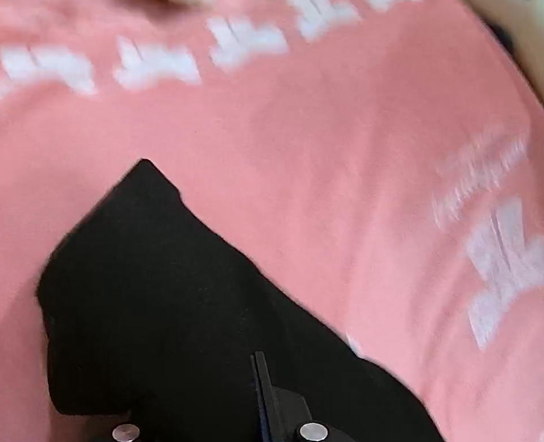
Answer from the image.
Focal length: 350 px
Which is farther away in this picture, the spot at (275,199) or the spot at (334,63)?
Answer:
The spot at (334,63).
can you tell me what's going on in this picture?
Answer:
a dark piece of cloth is lying on a pink sheet with white printed shapes, with part of a black gripper showing at the bottom edge.
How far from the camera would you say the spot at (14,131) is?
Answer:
Approx. 180 mm.
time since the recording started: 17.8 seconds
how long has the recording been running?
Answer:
it's been running for 17.8 seconds.
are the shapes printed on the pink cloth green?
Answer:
no, they're white
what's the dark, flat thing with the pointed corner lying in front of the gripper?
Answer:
a piece of black fabric
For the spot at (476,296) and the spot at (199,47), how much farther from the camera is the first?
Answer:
Approx. 151 mm.
